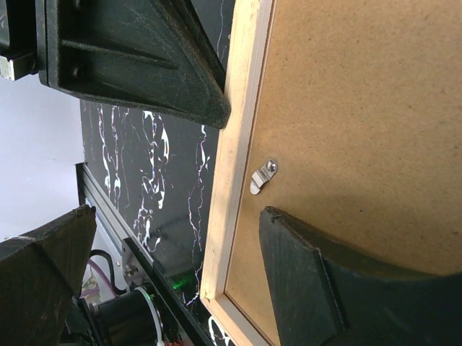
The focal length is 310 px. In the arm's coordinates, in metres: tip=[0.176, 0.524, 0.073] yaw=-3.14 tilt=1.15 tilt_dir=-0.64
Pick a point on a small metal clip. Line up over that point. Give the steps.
Small metal clip: at (263, 173)
Where the gripper would land: (228, 200)
Gap right in the picture: about 0.016 m
Gap up in the picture: about 0.018 m
Picture right, in the arm's axes = (cos(yaw), sin(yaw)) = (cos(-3.14), sin(-3.14)) = (-1.000, -0.002)
Picture up, in the arm's axes = (-sin(yaw), cos(yaw)) = (0.002, -1.000)
Move = gap right * picture right + gap up * picture up = 0.016 * (-1.000, -0.002) + 0.018 * (0.002, -1.000) = (-0.016, -0.018) m
Target = tip + move = (0.176, 0.524) + (-0.016, -0.018) = (0.160, 0.506) m
Distance to move = sqrt((-0.016)^2 + (-0.018)^2) = 0.024 m
Lined up before the move (within 0.02 m)? 0.024 >= 0.02, so no
